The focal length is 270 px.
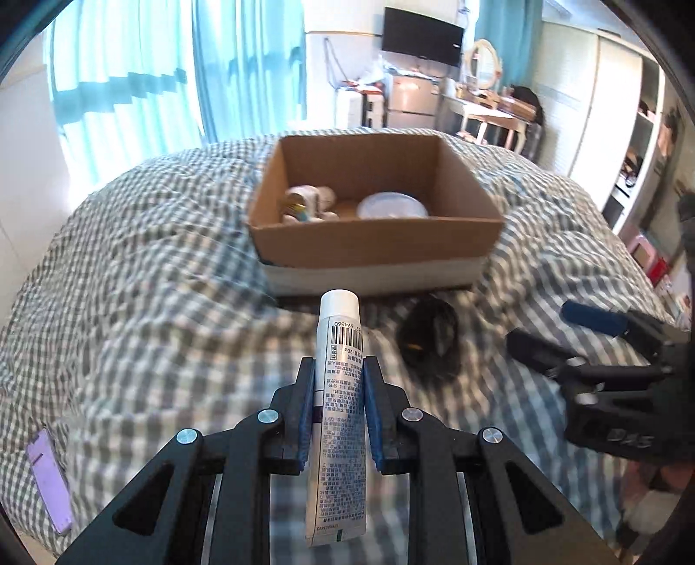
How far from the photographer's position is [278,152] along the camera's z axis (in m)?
0.283

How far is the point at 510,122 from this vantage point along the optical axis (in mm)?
1069

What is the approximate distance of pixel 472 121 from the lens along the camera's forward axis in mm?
1564

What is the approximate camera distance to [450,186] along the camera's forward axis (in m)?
0.296

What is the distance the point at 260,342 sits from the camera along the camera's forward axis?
0.631 ft

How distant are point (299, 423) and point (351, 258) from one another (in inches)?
6.15

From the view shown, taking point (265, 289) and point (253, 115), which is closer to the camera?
point (265, 289)

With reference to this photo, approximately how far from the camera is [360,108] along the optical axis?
150.6 centimetres

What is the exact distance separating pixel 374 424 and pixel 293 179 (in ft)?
1.108

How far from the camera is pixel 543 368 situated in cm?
10.0

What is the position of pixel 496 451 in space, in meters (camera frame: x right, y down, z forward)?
(0.046, 0.044, 0.057)

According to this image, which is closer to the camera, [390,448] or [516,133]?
[390,448]

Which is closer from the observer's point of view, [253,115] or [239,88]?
[239,88]

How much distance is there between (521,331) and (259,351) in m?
0.174

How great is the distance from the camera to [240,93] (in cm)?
160.9

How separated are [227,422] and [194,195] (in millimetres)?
369

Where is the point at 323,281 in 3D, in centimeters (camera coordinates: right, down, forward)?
(-1.2, -1.4, 23.5)
